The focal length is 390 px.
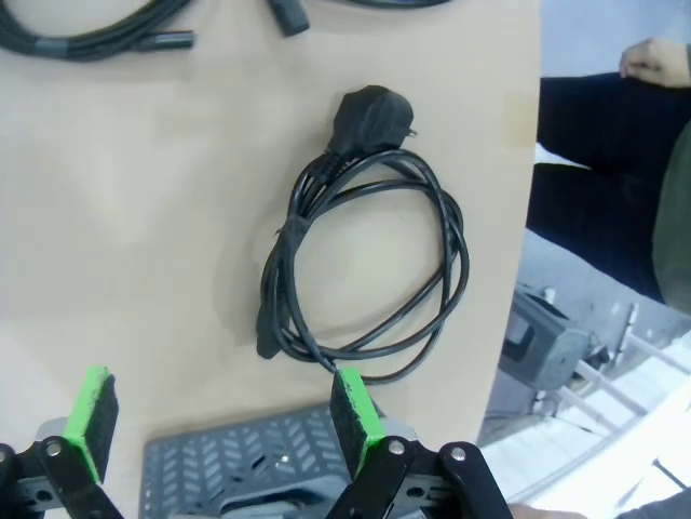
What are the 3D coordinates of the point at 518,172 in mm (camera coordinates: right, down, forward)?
(114, -63, 227)

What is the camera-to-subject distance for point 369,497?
7.8 cm

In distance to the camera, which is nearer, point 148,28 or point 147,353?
point 148,28

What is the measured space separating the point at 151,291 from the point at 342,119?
0.18m

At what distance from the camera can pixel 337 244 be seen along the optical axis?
24.7 cm

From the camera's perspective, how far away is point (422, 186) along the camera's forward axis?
0.23 m

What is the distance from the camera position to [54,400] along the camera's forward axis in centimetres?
30.3

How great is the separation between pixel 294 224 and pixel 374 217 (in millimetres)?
52

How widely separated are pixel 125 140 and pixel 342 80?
15.0cm

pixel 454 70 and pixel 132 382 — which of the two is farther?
pixel 132 382

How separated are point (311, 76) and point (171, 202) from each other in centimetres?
12.1

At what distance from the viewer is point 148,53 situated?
0.21m

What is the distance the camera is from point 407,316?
0.26 meters

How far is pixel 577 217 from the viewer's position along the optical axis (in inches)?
20.77

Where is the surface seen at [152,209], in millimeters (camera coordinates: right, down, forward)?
(-126, -42, 245)

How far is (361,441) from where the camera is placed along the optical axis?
0.10 metres

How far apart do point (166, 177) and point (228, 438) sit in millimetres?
193

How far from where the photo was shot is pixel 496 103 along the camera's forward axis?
21.5 cm

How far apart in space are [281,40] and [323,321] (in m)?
0.18

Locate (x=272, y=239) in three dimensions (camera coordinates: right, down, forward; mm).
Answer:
(-42, -21, 248)
